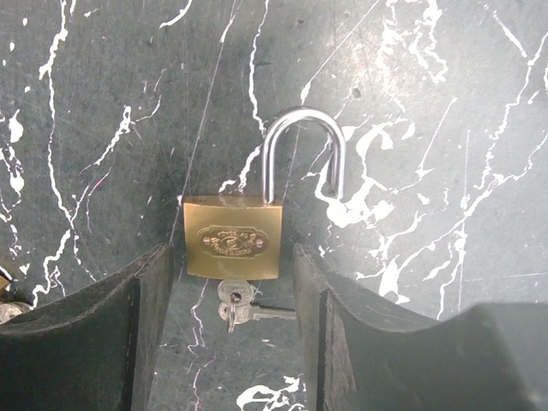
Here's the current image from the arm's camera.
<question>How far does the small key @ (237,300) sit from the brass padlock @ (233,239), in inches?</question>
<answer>1.4 in</answer>
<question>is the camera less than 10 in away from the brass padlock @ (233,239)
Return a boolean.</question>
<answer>true</answer>
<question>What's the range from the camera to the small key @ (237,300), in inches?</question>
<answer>6.3 in</answer>
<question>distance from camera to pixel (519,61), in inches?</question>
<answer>4.9 in</answer>
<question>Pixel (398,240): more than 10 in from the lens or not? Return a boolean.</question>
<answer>false</answer>
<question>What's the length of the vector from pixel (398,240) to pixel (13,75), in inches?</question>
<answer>6.3 in</answer>
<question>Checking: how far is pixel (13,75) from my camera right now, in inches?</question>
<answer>5.2 in</answer>
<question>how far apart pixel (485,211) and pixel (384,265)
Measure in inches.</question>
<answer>1.7 in</answer>
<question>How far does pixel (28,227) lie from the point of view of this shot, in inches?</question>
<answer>6.0 in</answer>
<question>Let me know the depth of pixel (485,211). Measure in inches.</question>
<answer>5.7 in</answer>
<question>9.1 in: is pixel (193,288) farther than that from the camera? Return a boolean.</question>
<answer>false</answer>
